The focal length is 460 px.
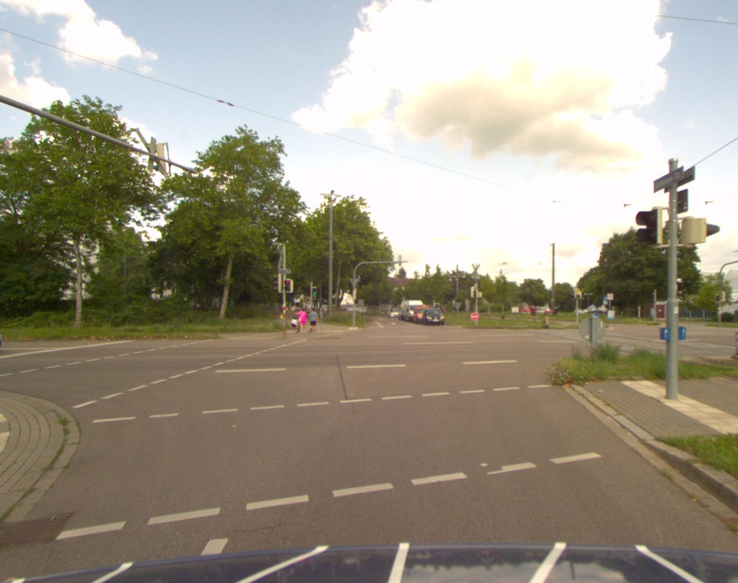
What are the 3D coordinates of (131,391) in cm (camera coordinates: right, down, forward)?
(-475, 204, 962)

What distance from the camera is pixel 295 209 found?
36216mm

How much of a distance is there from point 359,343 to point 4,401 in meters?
12.7

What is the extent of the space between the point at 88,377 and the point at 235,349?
6452mm

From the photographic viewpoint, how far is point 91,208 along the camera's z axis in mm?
27691

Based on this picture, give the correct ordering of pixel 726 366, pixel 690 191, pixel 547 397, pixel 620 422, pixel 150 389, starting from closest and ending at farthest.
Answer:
pixel 620 422, pixel 690 191, pixel 547 397, pixel 150 389, pixel 726 366

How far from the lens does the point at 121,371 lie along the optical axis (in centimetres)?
1233

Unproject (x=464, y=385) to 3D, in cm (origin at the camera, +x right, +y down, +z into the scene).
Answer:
(195, 191, 915)

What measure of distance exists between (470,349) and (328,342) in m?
6.75

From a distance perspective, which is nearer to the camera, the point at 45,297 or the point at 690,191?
the point at 690,191

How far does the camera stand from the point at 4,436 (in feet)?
21.8

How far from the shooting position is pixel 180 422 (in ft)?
23.2

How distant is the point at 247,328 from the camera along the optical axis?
29.9 meters

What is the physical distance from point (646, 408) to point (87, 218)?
29.4 m

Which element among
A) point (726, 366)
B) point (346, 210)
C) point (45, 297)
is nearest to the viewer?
point (726, 366)

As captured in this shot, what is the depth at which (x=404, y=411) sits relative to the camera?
7.18 meters

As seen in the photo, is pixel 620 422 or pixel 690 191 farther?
pixel 690 191

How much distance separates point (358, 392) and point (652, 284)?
2287 inches

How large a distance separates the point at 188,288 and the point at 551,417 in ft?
125

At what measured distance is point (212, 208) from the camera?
106 ft

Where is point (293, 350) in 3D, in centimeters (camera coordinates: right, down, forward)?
(-271, 219, 1723)

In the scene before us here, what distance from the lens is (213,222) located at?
3357 centimetres
